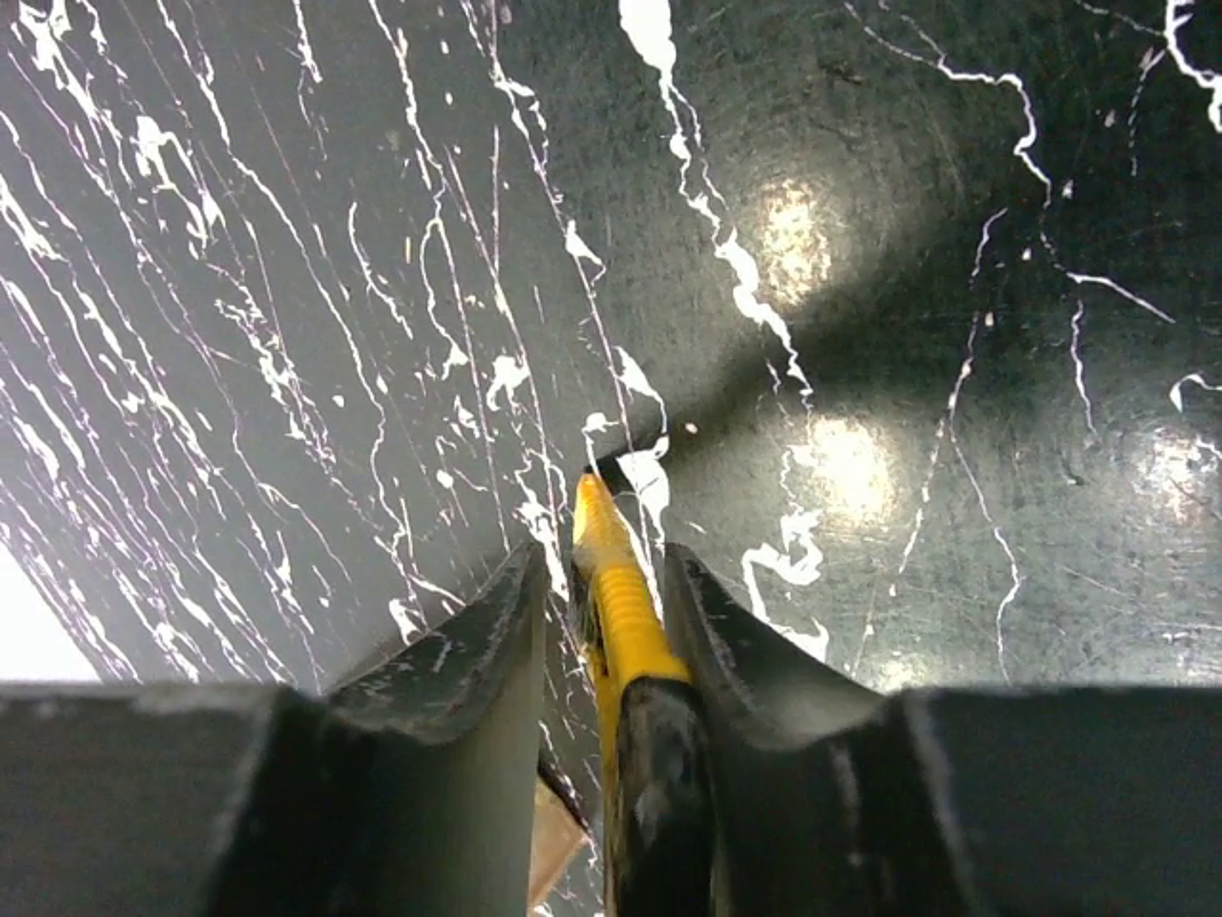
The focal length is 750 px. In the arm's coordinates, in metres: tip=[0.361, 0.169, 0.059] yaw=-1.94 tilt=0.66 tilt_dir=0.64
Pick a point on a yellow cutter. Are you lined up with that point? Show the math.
Yellow cutter: pixel (615, 612)
Where the gripper would land, going straight down: (609, 564)
Gap right in the image ~ 0.011 m
Gap up in the image ~ 0.004 m
Image right, in the arm's axes = (cos(yaw), sin(yaw)) = (cos(-1.94), sin(-1.94)) = (-0.361, -0.933)
Image up, in the arm's axes = (-sin(yaw), cos(yaw)) = (0.933, -0.361)
Move = gap right * image right + gap up * image up = 0.011 * (-0.361, -0.933) + 0.004 * (0.933, -0.361) = (0.000, -0.012) m
Goal = tip + move = (0.361, 0.169) + (0.000, -0.012) = (0.361, 0.157) m
Length of the move = sqrt(0.000**2 + (-0.012)**2) = 0.012 m
Lined up (within 0.02 m)? 0.012 < 0.02, so yes
